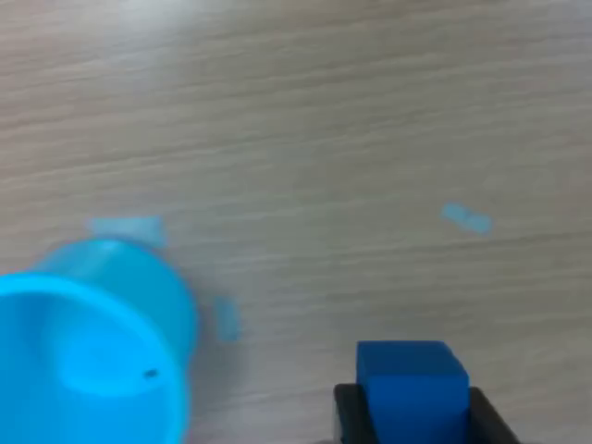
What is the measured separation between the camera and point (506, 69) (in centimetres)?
24.5

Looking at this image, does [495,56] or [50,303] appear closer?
[495,56]

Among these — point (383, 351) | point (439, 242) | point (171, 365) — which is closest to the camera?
point (383, 351)

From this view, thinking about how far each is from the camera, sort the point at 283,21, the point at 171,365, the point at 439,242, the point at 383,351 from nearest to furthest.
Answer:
the point at 383,351, the point at 171,365, the point at 283,21, the point at 439,242

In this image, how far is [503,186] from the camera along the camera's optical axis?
26.0 cm

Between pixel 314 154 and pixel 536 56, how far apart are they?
0.103 m

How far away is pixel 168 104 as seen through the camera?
0.251 metres

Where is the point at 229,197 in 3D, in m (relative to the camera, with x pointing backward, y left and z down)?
(-0.263, 0.030, -0.012)

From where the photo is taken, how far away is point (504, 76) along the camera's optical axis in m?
0.246

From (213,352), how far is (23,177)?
0.403 ft

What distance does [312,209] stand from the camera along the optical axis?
26.4 centimetres

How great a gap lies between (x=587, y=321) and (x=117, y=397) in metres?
0.235

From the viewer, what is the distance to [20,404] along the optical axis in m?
0.255

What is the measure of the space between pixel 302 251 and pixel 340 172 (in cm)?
4.2

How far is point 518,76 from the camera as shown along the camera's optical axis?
24.6 cm

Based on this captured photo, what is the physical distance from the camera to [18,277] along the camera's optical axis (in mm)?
201

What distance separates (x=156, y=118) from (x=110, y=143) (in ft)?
0.080

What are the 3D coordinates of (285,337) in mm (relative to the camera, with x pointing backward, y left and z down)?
(-284, 5, 57)

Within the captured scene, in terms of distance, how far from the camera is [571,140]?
0.253 meters

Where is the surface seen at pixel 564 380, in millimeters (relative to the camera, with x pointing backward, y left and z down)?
(-289, -136, 79)

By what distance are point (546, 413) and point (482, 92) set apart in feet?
0.555

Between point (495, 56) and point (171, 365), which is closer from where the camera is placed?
point (171, 365)

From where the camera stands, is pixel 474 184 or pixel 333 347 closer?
pixel 474 184
